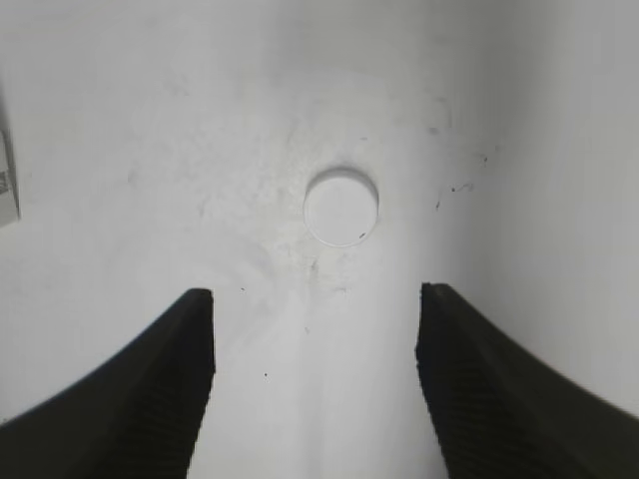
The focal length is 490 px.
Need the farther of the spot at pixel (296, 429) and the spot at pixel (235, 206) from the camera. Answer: the spot at pixel (296, 429)
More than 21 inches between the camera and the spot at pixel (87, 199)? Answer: no
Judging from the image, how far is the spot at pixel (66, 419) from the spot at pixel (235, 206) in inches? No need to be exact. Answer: ~8 inches
